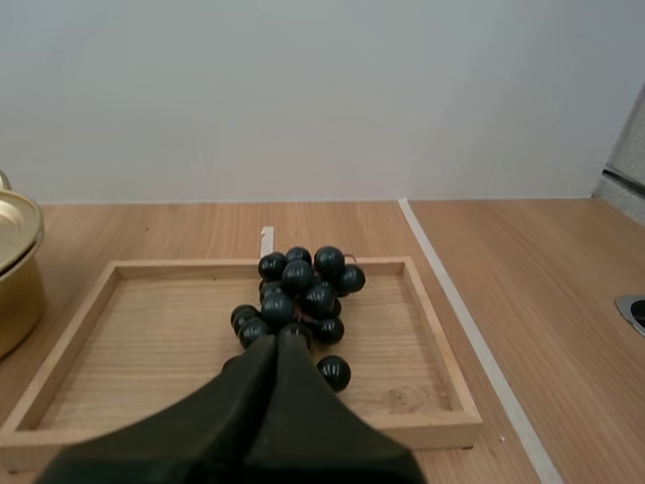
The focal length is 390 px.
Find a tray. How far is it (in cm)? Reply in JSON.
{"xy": [131, 354], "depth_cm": 26.9}
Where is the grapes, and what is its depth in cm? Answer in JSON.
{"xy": [301, 287], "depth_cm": 26.3}
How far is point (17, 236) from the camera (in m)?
0.273
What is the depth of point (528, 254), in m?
0.404
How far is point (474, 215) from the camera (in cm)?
47.1
